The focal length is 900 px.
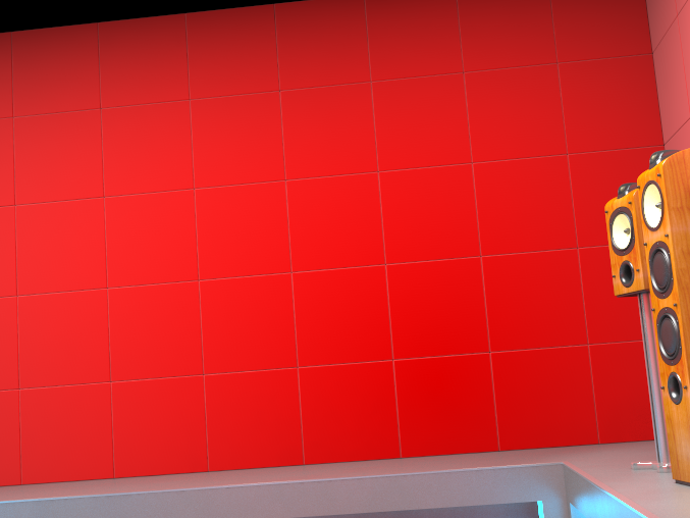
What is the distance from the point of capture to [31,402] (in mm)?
4837

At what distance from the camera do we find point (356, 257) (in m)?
4.77

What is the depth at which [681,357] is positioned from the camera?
2.72 meters

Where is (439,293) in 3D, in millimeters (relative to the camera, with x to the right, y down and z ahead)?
(494, 178, 4694)

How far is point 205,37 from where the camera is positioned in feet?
16.5

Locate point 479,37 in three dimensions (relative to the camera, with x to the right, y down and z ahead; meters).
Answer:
(0.73, -1.19, 4.86)

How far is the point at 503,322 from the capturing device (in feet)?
15.2

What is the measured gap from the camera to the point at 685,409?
271 centimetres

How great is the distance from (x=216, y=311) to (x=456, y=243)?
4.31 feet

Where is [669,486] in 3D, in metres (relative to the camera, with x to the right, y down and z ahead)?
(1.00, 0.70, 2.75)

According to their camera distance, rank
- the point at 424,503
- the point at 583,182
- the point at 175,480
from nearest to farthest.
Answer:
the point at 424,503 < the point at 175,480 < the point at 583,182

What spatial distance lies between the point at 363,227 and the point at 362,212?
8 cm

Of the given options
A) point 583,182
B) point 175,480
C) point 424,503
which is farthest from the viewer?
point 583,182

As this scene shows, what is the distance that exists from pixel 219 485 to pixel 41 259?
71.3 inches

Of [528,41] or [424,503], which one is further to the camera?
[528,41]

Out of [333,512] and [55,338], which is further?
[55,338]

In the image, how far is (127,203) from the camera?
4931 mm

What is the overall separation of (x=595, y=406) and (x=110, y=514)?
2.39m

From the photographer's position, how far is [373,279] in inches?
187

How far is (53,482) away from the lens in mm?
4768

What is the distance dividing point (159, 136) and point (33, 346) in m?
1.32

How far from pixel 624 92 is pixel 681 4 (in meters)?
0.64

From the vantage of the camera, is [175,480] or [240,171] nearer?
[175,480]
